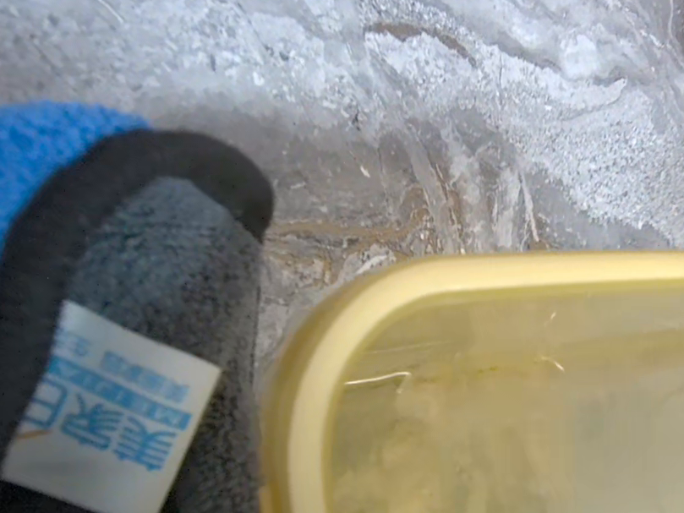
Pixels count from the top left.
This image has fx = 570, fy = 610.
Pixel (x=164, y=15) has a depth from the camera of 0.154 m.
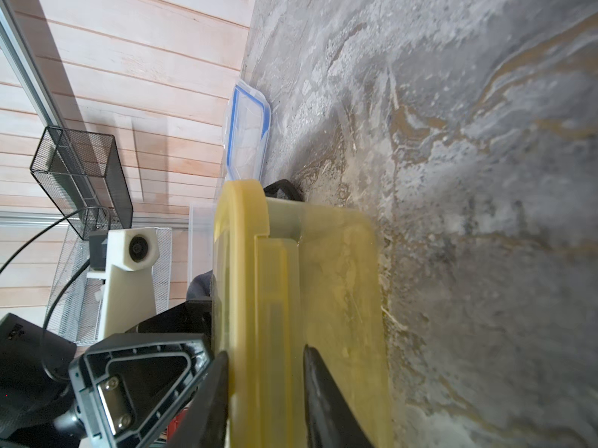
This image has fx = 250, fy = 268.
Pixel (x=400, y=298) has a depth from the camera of 0.125 m.
